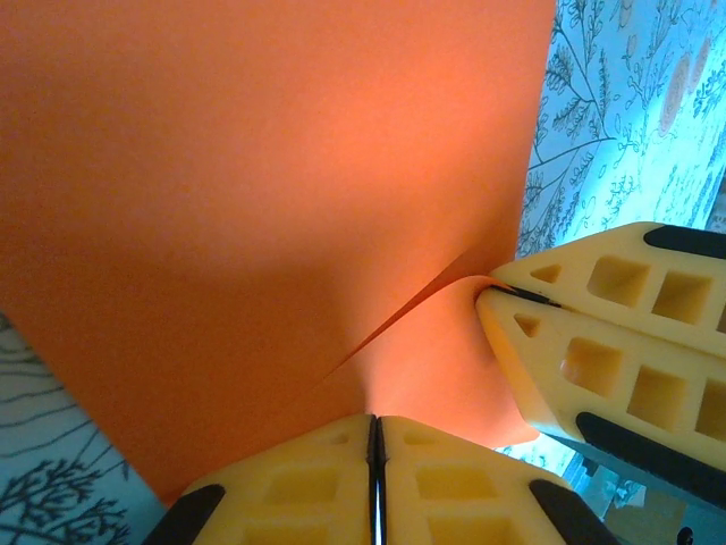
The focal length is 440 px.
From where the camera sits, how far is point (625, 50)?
142 millimetres

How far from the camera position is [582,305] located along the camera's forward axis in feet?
0.313

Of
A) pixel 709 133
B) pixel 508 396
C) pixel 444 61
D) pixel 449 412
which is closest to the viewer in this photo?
pixel 444 61

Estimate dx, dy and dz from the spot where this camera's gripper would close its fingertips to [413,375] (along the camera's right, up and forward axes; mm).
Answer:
(9, 11, 10)

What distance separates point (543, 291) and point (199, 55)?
8.4 cm

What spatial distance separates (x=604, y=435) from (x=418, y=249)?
1.98 inches

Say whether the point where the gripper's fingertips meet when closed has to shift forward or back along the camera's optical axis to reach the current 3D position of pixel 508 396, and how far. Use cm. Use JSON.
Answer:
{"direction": "forward", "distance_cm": 5.5}

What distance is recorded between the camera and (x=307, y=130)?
6.1 centimetres

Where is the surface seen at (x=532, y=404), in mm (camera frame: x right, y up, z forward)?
(37, -29, 98)

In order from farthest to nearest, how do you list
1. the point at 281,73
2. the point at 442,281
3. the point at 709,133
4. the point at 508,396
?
the point at 709,133 > the point at 508,396 > the point at 442,281 > the point at 281,73

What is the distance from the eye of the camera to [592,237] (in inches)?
3.99

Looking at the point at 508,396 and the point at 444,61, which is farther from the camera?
the point at 508,396

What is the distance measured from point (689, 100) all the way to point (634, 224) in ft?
0.658

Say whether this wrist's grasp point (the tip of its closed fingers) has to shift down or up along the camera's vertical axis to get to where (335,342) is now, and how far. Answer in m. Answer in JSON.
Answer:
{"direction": "up", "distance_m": 0.022}

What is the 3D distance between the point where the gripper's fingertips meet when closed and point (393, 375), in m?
0.013

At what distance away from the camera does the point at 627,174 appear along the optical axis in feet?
0.635

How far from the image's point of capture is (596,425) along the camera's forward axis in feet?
0.279

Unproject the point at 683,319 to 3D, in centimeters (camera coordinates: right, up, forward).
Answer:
(6.4, -0.9, 8.9)

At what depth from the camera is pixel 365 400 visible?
92 millimetres

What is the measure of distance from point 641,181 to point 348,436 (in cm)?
20.8

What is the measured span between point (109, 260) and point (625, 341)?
0.093m

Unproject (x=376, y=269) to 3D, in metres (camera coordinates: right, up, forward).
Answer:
(0.002, 0.001, 0.081)

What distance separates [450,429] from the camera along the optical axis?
12.9 cm

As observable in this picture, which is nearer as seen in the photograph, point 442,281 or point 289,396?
point 289,396

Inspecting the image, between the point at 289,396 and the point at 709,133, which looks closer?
the point at 289,396

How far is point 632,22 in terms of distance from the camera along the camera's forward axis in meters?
0.138

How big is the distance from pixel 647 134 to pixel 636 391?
0.154 metres
